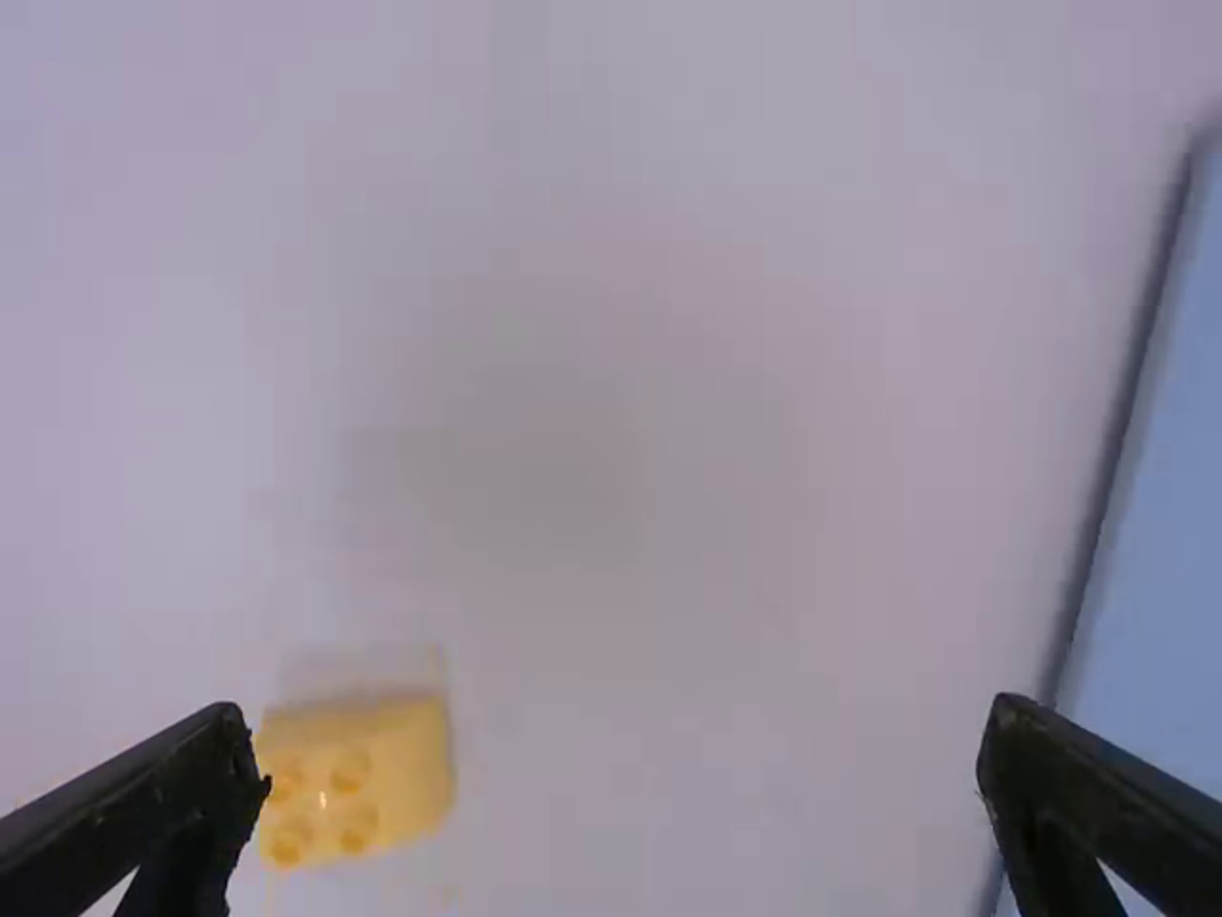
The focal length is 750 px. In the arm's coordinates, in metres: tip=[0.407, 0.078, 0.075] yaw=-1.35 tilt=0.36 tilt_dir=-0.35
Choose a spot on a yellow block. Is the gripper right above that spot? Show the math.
Yellow block: pixel (363, 774)
Going straight down, the gripper lands at: (536, 535)
Error right in the image ~ -0.046 m
Error up in the image ~ -0.054 m
Image right, in the arm's axes = (cos(yaw), sin(yaw)) = (cos(-1.35), sin(-1.35)) = (0.219, -0.976)
Image up, in the arm's axes = (-sin(yaw), cos(yaw)) = (0.976, 0.219)
Move = error right * image right + error up * image up = -0.046 * (0.219, -0.976) + (-0.054) * (0.976, 0.219) = (-0.063, 0.033) m
Target = tip + move = (0.407, 0.078) + (-0.063, 0.033) = (0.344, 0.111) m
Distance to move = sqrt((-0.063)**2 + 0.033**2) = 0.071 m
Lined up (within 0.02 m)? 0.071 >= 0.02, so no
